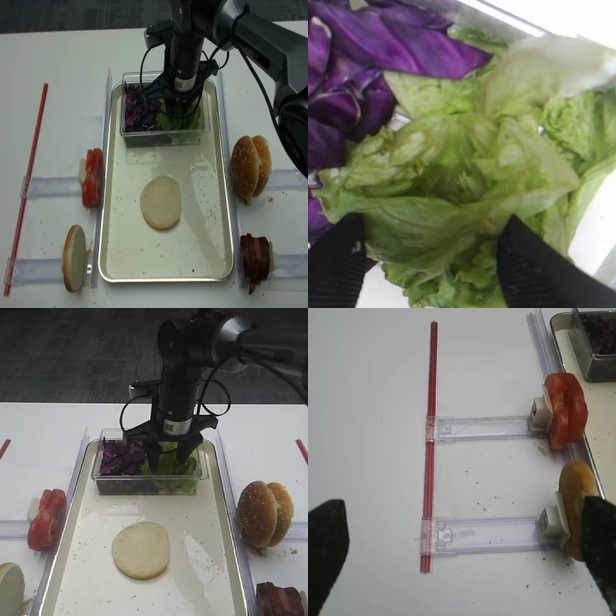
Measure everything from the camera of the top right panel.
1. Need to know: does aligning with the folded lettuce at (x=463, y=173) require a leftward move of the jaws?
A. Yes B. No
B. No
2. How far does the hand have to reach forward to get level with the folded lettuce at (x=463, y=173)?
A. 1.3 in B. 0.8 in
B. 0.8 in
